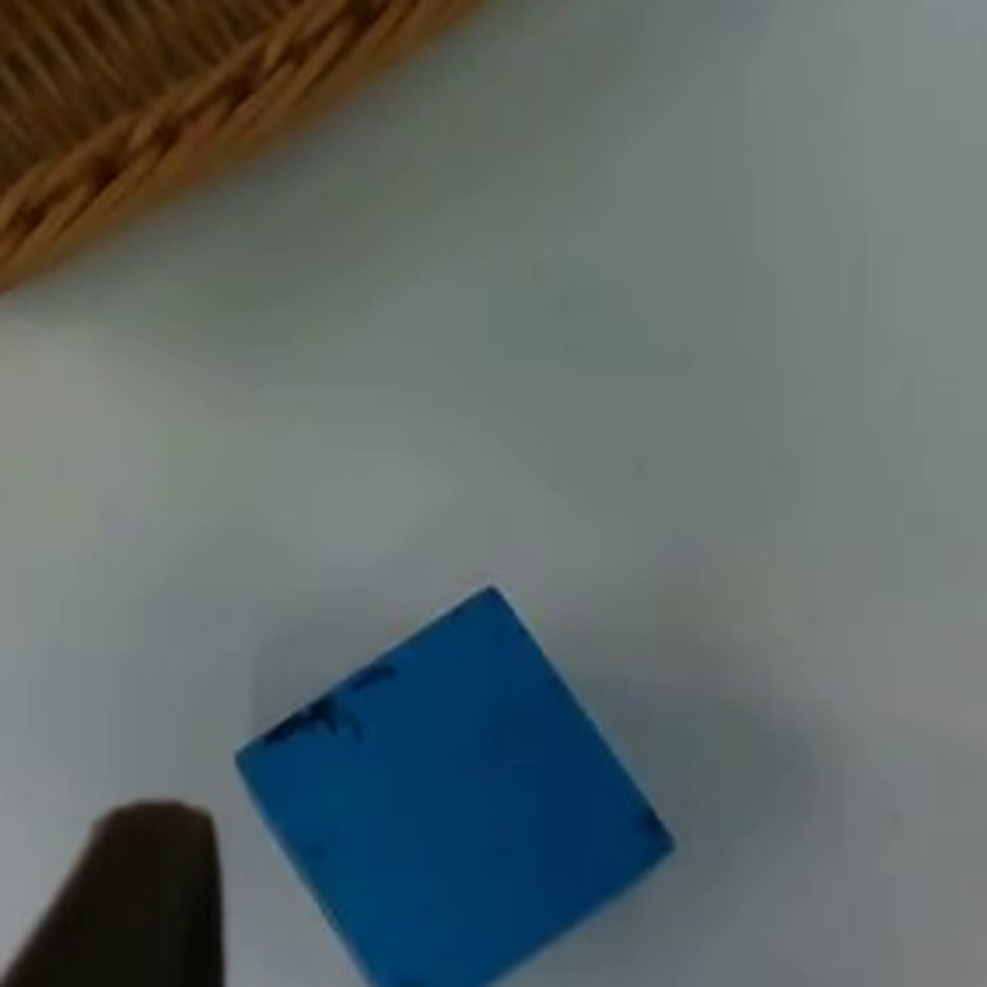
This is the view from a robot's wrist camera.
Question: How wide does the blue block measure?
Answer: I'd put it at 1.9 inches.

